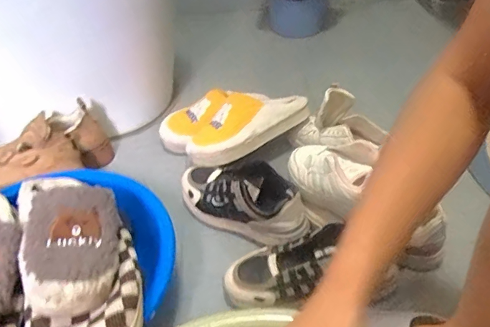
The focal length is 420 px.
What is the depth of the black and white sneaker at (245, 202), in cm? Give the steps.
Opposite edges: (183, 202), (303, 203)
Real span across the view ≈ 20.0 cm
Span in pixels = √((303 − 183)² + (203 − 202)²) = 120 px
Distance from the camera = focal length × real span / span in pixels = 420 × 20.0 / 120 = 70.0 cm
